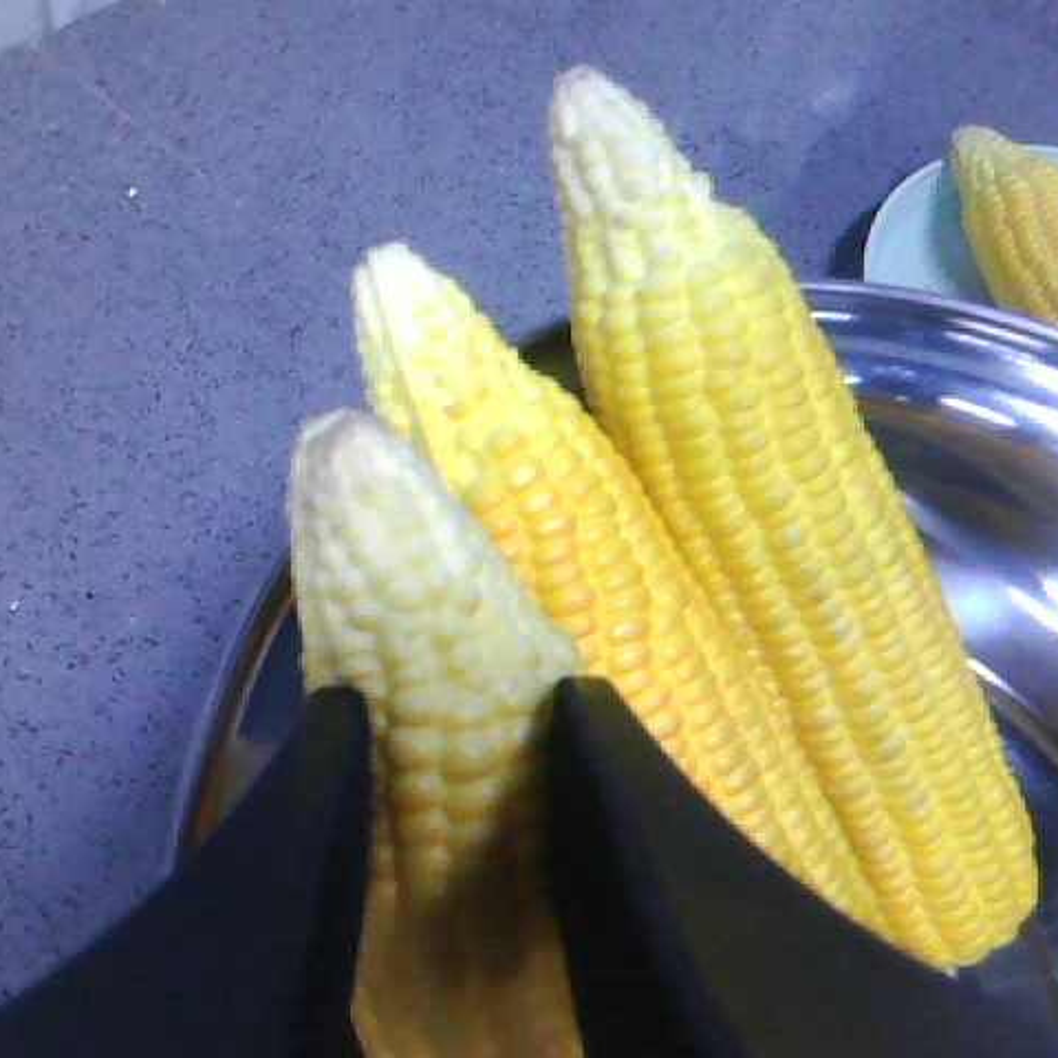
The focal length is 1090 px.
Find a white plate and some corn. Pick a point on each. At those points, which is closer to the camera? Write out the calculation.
White plate: pixel (915, 247), depth ≈ 42.7 cm
Corn: pixel (710, 373), depth ≈ 17.9 cm
Compare the depths: 17.9 < 42.7
Answer: corn
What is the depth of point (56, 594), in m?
0.316
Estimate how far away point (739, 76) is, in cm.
51.4
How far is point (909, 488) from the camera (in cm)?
24.3
